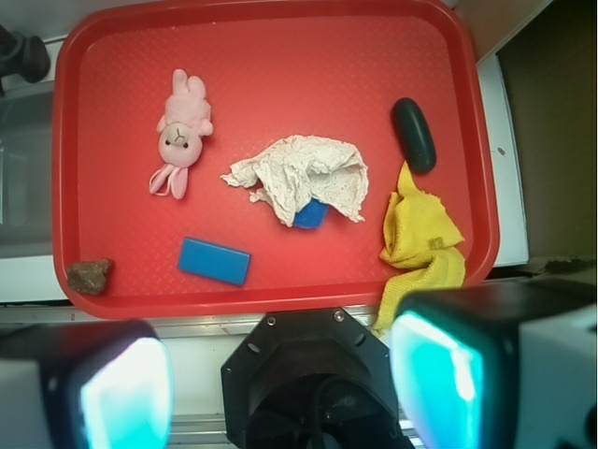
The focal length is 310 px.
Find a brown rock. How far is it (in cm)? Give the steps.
Position in the image: (89, 275)
Opposite edges: (67, 276), (107, 276)
Apparent size = 107 - 67 = 40 px
Real size ≈ 3.5 cm
Distance from the camera = focal length · real size / apparent size = 310 · 3.5 / 40 = 27.1 cm
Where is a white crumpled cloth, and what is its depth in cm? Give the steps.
Position in the image: (305, 173)
Opposite edges: (229, 185), (367, 175)
Apparent size = √((367 - 229)² + (185 - 175)²) = 138 px
Real size ≈ 12.3 cm
Distance from the camera = focal length · real size / apparent size = 310 · 12.3 / 138 = 27.6 cm
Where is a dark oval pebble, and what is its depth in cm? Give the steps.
Position in the image: (414, 134)
Opposite edges: (400, 98), (427, 172)
Apparent size = √((427 - 400)² + (172 - 98)²) = 79 px
Real size ≈ 7.3 cm
Distance from the camera = focal length · real size / apparent size = 310 · 7.3 / 79 = 28.6 cm
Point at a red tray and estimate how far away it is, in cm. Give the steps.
Position in the image: (281, 42)
Opposite edges: (52, 163), (487, 146)
Apparent size = √((487 - 52)² + (163 - 146)²) = 435 px
Real size ≈ 41.3 cm
Distance from the camera = focal length · real size / apparent size = 310 · 41.3 / 435 = 29.4 cm
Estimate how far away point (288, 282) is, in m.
0.284
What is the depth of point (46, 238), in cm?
28.6
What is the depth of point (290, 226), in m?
0.286
